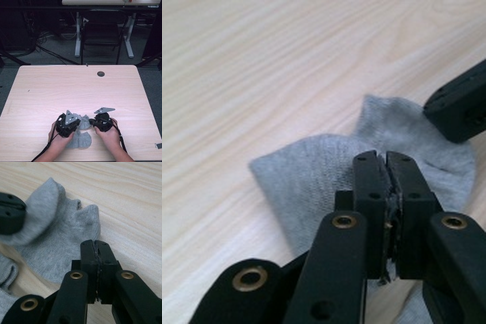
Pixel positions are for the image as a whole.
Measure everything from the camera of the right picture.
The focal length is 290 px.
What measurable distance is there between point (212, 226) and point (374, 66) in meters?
0.14

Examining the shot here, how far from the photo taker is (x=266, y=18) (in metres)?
0.25

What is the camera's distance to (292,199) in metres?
0.12

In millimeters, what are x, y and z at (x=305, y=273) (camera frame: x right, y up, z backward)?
(-3, -21, -57)

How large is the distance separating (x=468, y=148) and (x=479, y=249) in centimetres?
9.0

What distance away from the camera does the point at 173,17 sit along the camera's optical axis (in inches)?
10.19

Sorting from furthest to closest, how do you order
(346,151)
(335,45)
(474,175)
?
1. (335,45)
2. (474,175)
3. (346,151)

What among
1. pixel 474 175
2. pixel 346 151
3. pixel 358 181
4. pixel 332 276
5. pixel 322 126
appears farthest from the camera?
pixel 322 126

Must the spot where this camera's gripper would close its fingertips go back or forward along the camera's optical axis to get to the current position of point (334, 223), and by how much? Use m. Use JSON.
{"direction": "back", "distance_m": 0.040}

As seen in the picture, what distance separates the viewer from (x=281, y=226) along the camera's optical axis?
143 mm

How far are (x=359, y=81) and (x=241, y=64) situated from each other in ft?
0.28

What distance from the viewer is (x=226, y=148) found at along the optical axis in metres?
0.17

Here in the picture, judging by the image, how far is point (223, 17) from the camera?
25.2 centimetres

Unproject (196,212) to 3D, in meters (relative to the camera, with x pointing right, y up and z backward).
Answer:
(-0.063, -0.025, -0.154)

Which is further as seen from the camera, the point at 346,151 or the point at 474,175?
the point at 474,175

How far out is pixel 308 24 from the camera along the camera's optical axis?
0.771 feet

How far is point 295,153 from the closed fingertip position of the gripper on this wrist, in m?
0.04

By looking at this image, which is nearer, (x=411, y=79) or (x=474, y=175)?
(x=474, y=175)

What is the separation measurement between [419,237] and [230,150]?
0.420 ft

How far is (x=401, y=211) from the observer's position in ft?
0.26

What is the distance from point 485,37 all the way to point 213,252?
227mm

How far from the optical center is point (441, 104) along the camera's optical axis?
5.17 inches

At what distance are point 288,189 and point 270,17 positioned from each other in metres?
0.18

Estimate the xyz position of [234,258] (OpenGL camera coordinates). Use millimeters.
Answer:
(-41, -44, -139)

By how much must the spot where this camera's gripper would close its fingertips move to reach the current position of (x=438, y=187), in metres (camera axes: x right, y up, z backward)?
(0.032, -0.004, -0.022)

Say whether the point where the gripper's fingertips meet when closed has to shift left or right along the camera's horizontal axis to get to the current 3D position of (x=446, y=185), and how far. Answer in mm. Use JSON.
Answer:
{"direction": "right", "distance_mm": 35}

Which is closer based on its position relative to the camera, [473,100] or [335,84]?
[473,100]
